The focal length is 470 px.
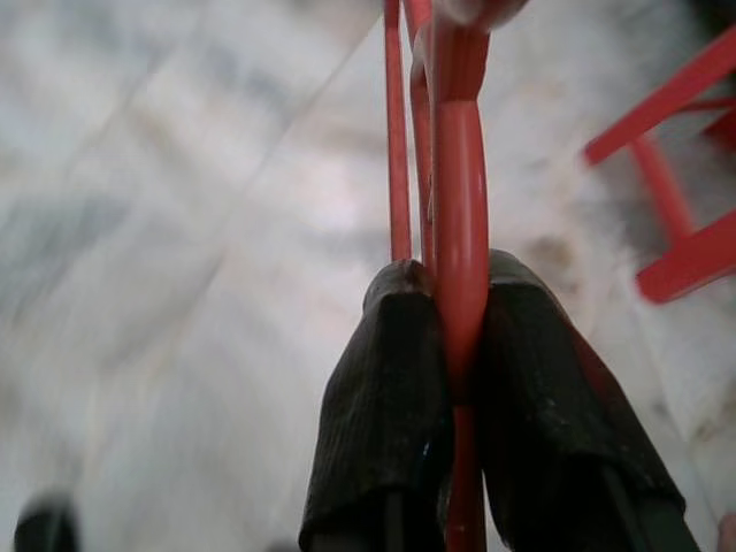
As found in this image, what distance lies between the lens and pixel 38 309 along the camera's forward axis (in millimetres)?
652

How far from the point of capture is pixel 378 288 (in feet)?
0.262

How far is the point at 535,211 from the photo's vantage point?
0.844 meters

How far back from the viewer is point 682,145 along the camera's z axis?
952 mm

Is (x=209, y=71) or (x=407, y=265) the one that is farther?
(x=209, y=71)

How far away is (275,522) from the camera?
0.595 meters

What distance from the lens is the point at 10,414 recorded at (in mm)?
600

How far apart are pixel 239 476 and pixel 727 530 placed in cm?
78.6

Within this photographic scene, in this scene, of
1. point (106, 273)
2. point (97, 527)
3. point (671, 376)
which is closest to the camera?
point (97, 527)

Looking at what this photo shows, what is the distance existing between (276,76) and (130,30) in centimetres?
28.5

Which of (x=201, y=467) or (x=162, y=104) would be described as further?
(x=162, y=104)

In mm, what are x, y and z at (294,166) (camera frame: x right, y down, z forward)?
(-125, -182, 804)

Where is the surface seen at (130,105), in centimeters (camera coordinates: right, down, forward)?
(-41.6, -29.1, 80.8)

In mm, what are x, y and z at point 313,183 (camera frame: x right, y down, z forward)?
(-93, -150, 797)

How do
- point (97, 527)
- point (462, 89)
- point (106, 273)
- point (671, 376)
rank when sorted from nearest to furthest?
point (462, 89), point (97, 527), point (106, 273), point (671, 376)

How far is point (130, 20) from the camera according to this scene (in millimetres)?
865

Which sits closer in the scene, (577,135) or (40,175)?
(40,175)

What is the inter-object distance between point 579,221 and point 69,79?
0.952m

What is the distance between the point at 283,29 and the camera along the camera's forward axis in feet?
2.943

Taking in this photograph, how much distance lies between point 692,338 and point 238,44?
999 mm

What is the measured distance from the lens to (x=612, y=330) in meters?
0.807

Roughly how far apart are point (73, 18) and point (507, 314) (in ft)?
3.534

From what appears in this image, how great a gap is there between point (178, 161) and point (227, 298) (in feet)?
0.872
